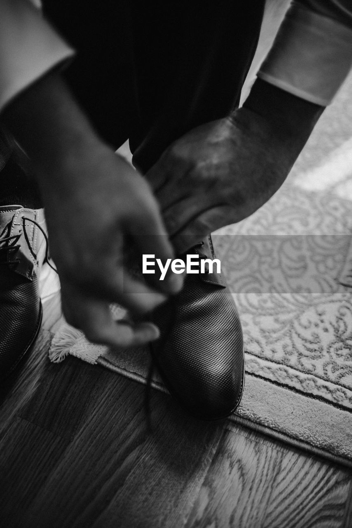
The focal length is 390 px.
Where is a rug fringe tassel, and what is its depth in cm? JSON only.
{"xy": [63, 343], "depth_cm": 41.3}
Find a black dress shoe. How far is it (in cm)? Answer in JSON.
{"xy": [201, 345], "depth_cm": 37.3}
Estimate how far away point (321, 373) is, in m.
0.399
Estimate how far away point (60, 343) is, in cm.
41.3
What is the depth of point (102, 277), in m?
0.225
